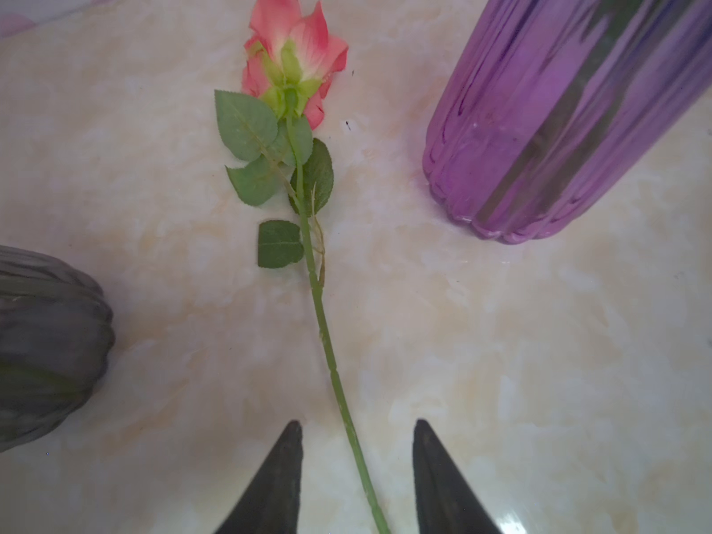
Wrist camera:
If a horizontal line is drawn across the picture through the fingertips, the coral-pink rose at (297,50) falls above it.
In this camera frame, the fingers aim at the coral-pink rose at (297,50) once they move up.
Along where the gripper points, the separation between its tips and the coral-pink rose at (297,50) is 17.6 cm.
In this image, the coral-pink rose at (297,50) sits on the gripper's left.
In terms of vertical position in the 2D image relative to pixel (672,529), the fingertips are further up.
